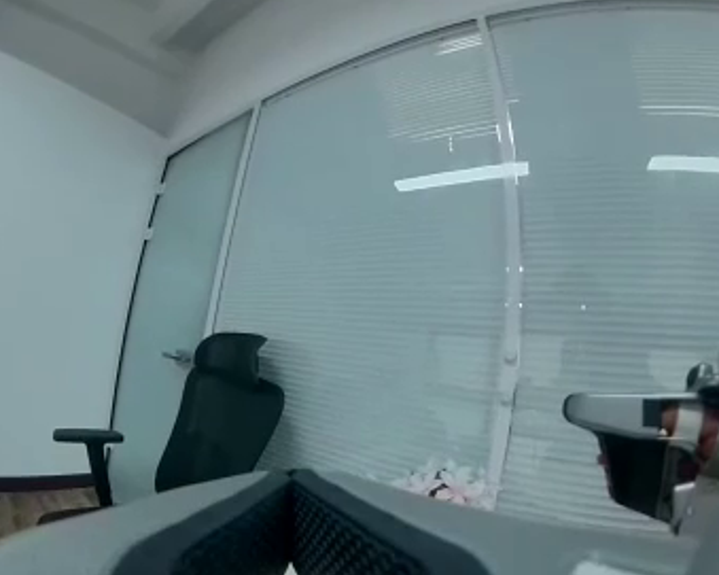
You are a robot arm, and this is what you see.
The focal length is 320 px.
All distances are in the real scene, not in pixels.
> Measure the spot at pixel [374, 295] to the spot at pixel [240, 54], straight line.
The spot at pixel [374, 295] and the spot at pixel [240, 54] are 197.8cm apart.
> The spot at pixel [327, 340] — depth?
The distance between the camera and the spot at pixel [327, 340] comes out to 100.2cm.
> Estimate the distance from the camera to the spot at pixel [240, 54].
The spot at pixel [240, 54] is at a depth of 181.6cm.
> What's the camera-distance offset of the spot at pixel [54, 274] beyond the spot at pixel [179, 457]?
With the spot at pixel [179, 457] set to zero depth, the spot at pixel [54, 274] sits at 40.6cm.
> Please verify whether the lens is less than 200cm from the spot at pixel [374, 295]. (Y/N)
Y
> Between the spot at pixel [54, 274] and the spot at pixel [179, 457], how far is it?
Straight-line distance, the spot at pixel [179, 457] to the spot at pixel [54, 274]: 136.1cm.
